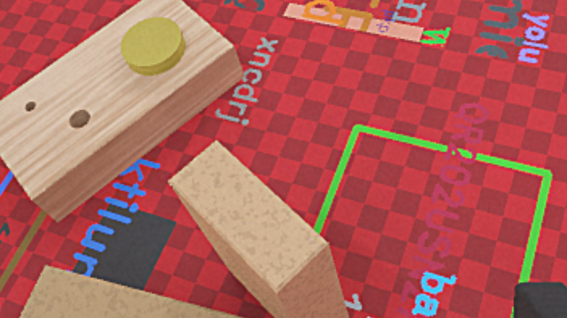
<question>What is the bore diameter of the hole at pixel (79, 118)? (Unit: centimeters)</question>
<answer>0.9</answer>
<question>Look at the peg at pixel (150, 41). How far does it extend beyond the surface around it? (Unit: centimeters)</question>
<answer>0.6</answer>
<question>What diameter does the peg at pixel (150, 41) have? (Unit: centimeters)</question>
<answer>2.5</answer>
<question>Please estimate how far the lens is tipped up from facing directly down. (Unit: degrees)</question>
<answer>31</answer>
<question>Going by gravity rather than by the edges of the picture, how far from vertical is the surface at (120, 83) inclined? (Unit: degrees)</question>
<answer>90</answer>
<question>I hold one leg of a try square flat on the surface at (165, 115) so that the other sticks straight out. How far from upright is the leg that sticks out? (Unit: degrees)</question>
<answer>90</answer>
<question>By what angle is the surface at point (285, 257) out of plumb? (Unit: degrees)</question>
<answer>90</answer>
